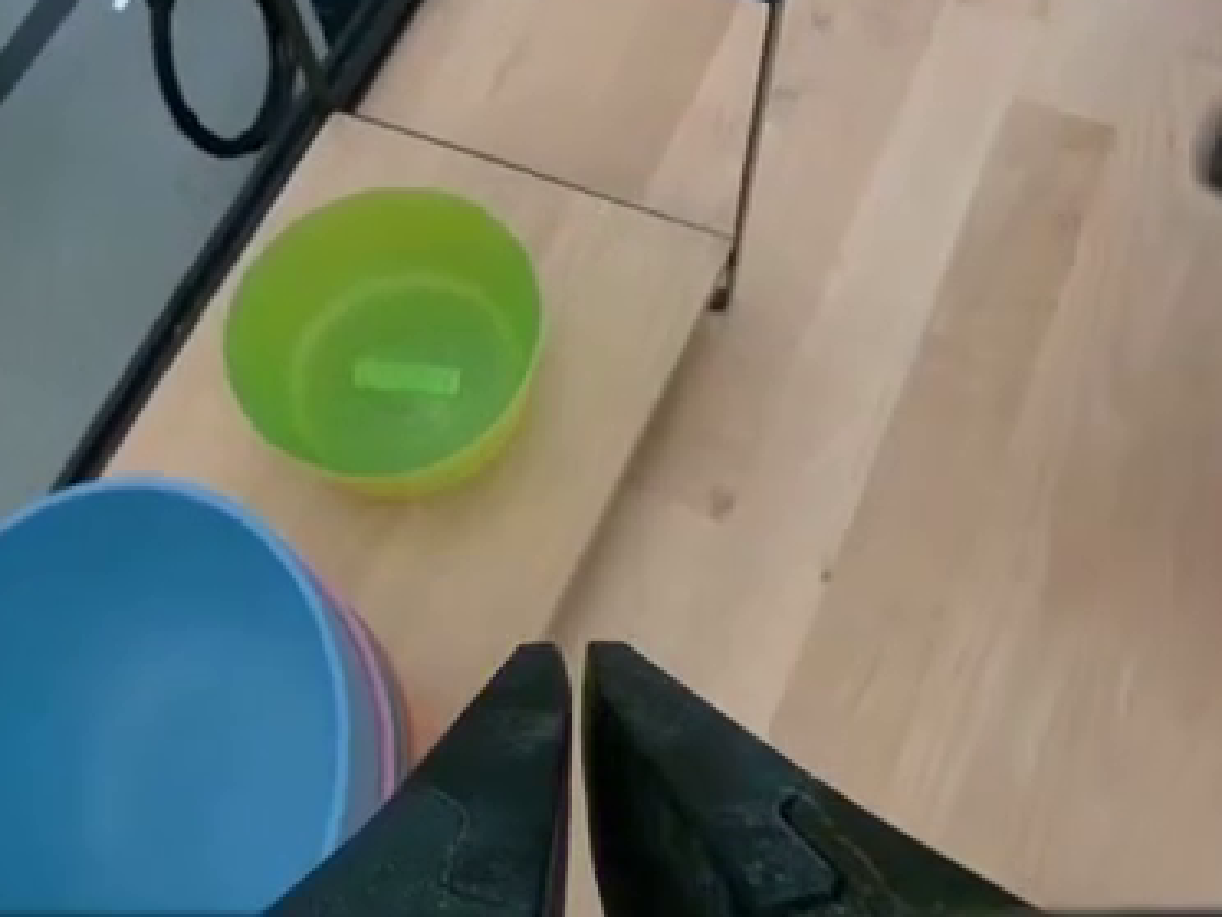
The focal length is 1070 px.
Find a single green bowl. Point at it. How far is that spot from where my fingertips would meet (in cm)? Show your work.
Where the fingertips would meet: pixel (586, 686), depth: about 11.0 cm
Single green bowl: pixel (385, 333), depth: about 44.1 cm
Forward = object depth - fingertip depth = 44.1 - 11.0 = 33.1 cm
Right of the fingertips: about -5.2 cm
Down from the fingertips: about -8.8 cm
Total distance = sqrt(forward^2 + right^2 + down^2) = sqrt(33.1^2 + (-5.2)^2 + (-8.8)^2) = 34.6 cm
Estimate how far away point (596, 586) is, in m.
0.442
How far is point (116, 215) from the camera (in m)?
1.625
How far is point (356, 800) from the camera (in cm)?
24.8
